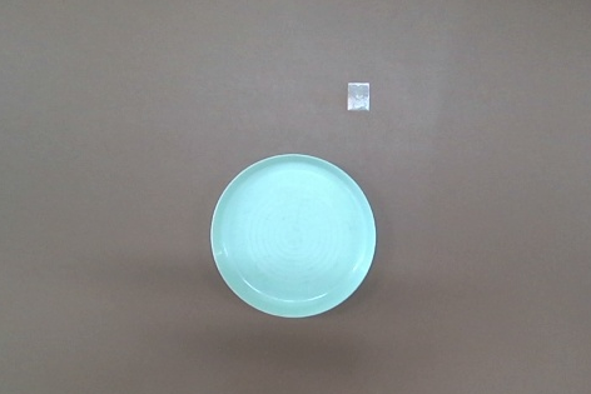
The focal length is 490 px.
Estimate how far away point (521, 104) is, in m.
0.53
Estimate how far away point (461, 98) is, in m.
0.53
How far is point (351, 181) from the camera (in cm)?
53.9
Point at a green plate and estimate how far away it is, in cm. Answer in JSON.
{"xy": [293, 235], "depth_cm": 56.0}
